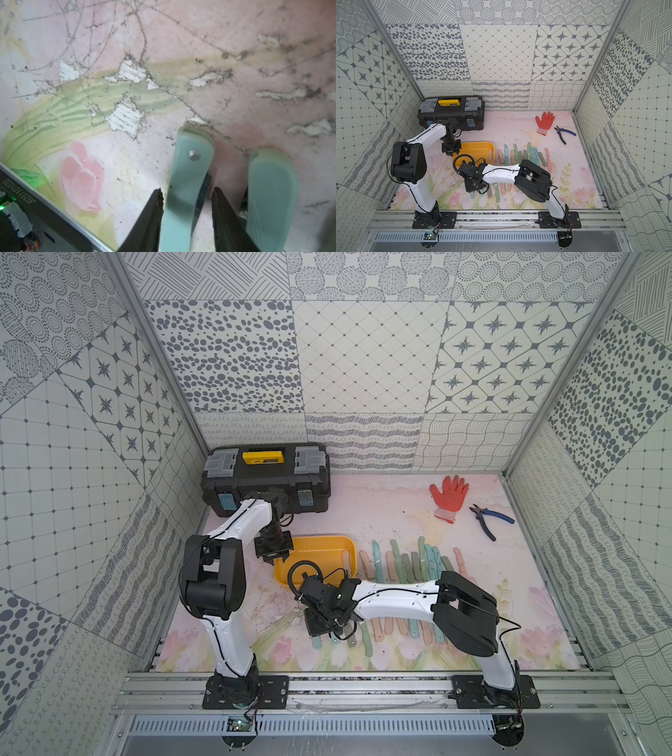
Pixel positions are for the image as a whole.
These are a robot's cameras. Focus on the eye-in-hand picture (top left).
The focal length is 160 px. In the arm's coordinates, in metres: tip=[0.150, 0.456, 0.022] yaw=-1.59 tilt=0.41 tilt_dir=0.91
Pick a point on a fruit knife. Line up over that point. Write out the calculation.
Fruit knife: at (188, 164)
Where the gripper would land: (186, 198)
Gap right in the image ~ 0.003 m
Gap up in the image ~ 0.022 m
Image right, in the arm's axes = (cos(yaw), sin(yaw)) = (cos(-1.59), sin(-1.59)) = (-0.019, -1.000)
Image up, in the arm's axes = (-sin(yaw), cos(yaw)) = (1.000, -0.019)
Move = gap right * image right + gap up * image up = 0.003 * (-0.019, -1.000) + 0.022 * (1.000, -0.019) = (0.022, -0.003) m
Target = tip + move = (0.150, 0.456) + (0.022, -0.003) = (0.172, 0.453) m
Distance to move = sqrt(0.022**2 + (-0.003)**2) = 0.022 m
Lined up before moving (within 0.02 m)? 0.022 >= 0.02, so no
